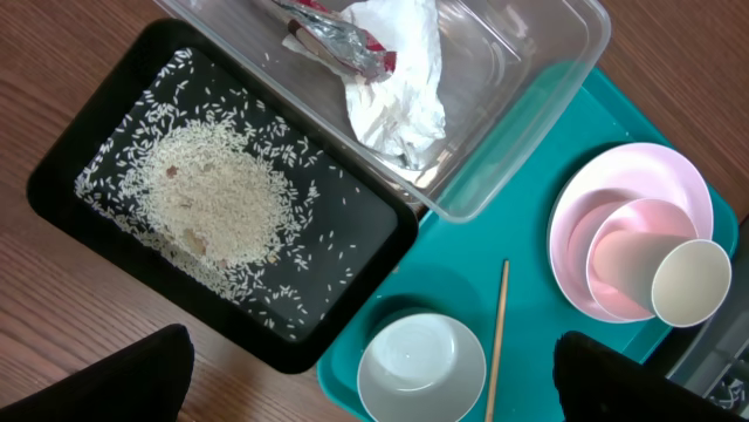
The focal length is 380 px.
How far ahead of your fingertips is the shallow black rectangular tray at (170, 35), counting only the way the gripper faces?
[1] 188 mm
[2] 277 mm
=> [2]
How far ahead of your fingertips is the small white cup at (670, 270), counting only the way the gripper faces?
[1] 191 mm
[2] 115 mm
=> [1]
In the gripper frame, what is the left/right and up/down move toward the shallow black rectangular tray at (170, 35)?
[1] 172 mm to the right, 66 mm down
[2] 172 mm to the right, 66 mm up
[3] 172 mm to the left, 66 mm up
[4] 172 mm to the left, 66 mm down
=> [3]
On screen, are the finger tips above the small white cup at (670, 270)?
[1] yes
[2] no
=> [2]
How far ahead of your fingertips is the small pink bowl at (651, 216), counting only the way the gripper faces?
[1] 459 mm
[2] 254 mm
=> [2]
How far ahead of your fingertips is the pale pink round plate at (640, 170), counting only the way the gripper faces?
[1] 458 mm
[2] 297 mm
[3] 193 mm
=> [2]
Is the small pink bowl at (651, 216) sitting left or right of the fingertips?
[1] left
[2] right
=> [2]
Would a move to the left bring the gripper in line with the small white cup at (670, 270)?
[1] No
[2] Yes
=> [1]
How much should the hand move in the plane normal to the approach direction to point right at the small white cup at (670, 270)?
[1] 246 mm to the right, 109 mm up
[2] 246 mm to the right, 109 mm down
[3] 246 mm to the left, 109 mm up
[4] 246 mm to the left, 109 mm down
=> [2]
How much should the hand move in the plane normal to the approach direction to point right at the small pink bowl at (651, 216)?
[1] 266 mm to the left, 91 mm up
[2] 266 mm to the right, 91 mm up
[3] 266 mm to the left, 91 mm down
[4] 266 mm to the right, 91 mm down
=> [4]
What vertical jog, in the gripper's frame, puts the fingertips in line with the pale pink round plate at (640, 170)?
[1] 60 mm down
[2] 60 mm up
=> [1]
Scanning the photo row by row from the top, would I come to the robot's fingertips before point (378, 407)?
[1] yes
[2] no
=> [1]
